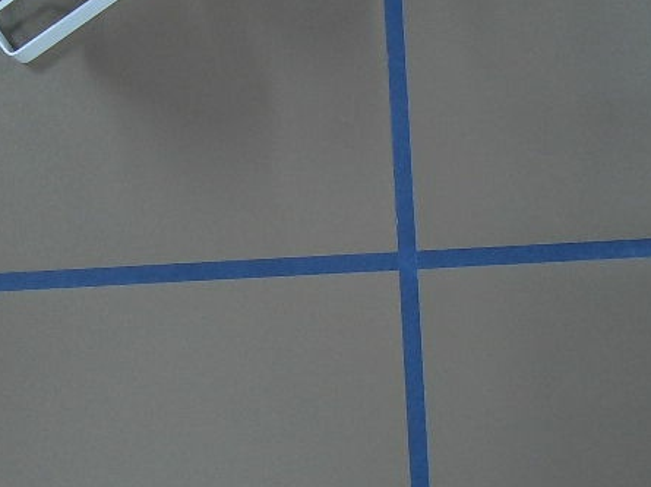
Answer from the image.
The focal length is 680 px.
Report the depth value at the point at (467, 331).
36.0 centimeters.
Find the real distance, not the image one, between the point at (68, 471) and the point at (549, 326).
27.0 centimeters.
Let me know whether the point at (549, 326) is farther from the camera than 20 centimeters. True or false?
True.
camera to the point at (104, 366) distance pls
37.4 centimeters.
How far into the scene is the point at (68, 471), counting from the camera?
37.3 centimeters.
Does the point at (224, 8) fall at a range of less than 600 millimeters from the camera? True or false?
True.
